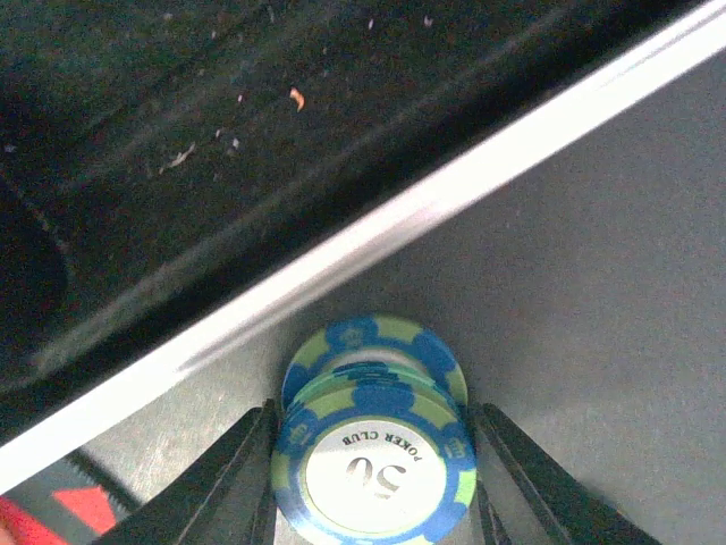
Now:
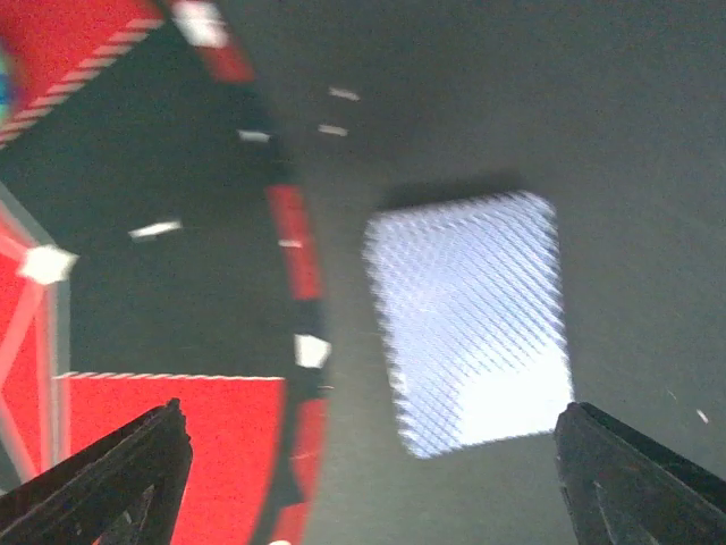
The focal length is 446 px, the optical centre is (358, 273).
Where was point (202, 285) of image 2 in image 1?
out of view
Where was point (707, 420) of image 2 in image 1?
out of view
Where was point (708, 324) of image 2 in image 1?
out of view
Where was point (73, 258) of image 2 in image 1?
out of view
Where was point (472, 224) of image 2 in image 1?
out of view
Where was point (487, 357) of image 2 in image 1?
out of view
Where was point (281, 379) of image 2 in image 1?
out of view
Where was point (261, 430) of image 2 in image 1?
out of view
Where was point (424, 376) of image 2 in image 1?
out of view
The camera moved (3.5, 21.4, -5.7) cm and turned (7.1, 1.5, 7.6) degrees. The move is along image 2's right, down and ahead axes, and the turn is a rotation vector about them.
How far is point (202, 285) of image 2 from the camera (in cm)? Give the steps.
In image 1: out of view, so can't triangulate
Depth ≈ 17.5 cm
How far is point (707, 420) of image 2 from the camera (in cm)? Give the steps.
In image 1: out of view, so can't triangulate
Depth ≈ 19.1 cm
